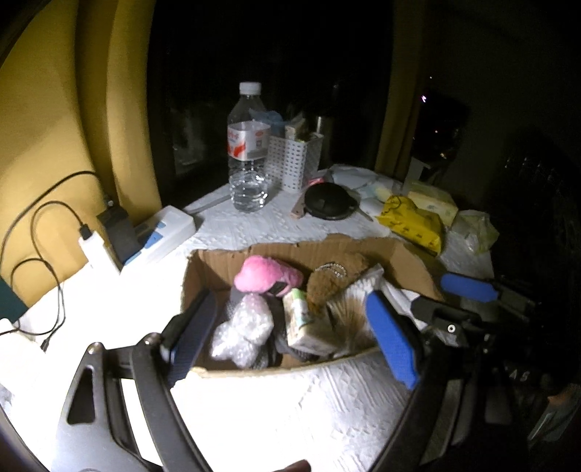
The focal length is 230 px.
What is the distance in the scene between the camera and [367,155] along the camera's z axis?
81.8 centimetres

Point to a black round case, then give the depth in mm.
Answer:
(329,200), 378 mm

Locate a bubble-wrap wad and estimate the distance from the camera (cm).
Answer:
(243,326), 18.0 cm

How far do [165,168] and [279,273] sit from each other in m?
0.298

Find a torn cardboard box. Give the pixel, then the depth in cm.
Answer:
[326,249], 25.7 cm

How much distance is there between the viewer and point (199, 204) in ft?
1.301

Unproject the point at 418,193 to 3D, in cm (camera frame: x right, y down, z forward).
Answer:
(25.9, -8.5, 39.5)

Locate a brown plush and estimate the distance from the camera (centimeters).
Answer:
(329, 287), 21.8 centimeters

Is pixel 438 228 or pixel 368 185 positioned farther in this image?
pixel 368 185

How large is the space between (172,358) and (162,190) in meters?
0.374

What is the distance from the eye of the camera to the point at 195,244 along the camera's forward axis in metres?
0.318

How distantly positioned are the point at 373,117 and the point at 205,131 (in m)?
0.618

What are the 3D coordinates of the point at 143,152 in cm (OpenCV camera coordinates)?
(-19.6, -11.1, 23.7)

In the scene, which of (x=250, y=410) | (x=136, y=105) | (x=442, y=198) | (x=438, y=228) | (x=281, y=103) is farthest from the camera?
(x=281, y=103)

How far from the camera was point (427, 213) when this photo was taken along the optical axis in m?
0.376

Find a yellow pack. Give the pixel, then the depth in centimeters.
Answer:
(414, 221), 34.8 centimeters

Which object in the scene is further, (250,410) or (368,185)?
(368,185)

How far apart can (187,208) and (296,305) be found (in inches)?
11.36

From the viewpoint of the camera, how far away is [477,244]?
357mm

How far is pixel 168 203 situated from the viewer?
379 mm

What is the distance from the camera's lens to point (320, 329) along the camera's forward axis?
194 mm

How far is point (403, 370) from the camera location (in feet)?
0.224

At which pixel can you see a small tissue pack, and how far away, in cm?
[301,322], 19.1 cm
